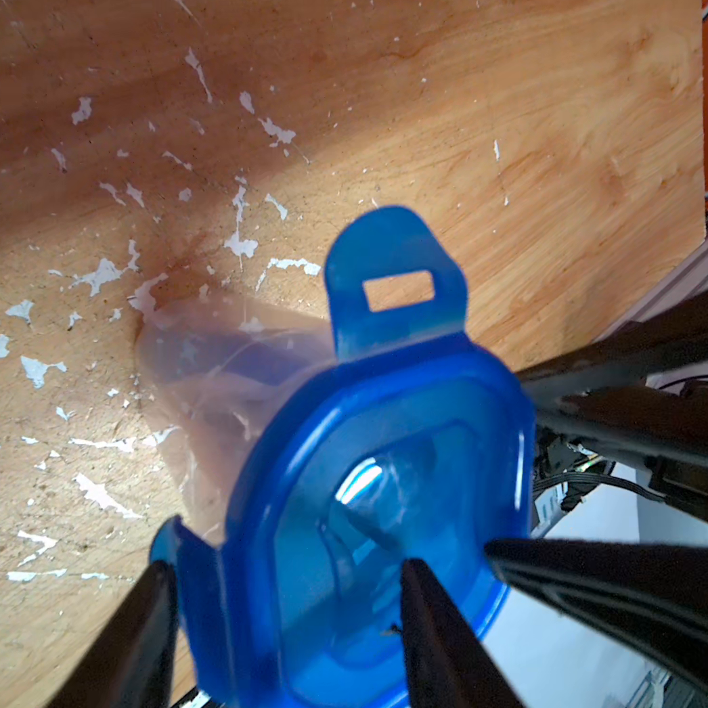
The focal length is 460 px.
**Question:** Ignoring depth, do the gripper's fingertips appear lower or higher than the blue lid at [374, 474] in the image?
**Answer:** lower

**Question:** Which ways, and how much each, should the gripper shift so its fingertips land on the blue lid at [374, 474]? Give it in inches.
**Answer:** right by 0.7 in, up by 0.7 in, forward by 0.4 in

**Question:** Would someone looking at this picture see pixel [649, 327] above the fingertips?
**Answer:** yes

